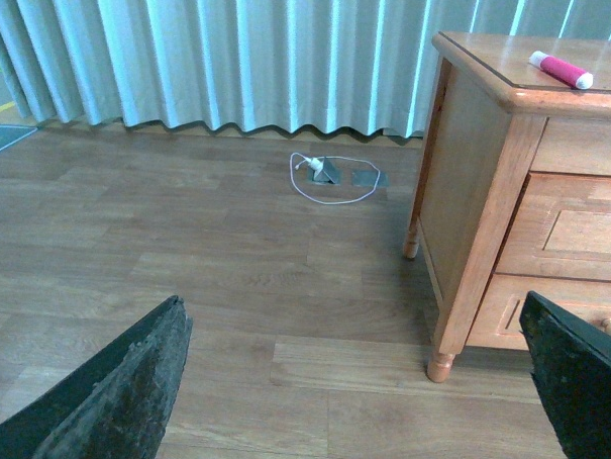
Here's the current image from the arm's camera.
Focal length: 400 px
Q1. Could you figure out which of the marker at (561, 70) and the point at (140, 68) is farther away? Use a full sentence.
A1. As for the marker at (561, 70) and the point at (140, 68), the farther away is the point at (140, 68).

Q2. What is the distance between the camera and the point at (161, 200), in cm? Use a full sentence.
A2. Looking through the camera, the point at (161, 200) is about 122.3 cm away.

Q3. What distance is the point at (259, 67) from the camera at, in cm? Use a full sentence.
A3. The distance from the camera to the point at (259, 67) is 154.8 cm.

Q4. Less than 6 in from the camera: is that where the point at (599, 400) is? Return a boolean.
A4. true

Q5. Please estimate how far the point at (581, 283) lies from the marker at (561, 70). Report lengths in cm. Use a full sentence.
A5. Going straight from the point at (581, 283) to the marker at (561, 70) covers 28.8 cm.

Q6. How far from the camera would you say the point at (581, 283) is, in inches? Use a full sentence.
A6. The distance from the camera to the point at (581, 283) is 21.3 in.

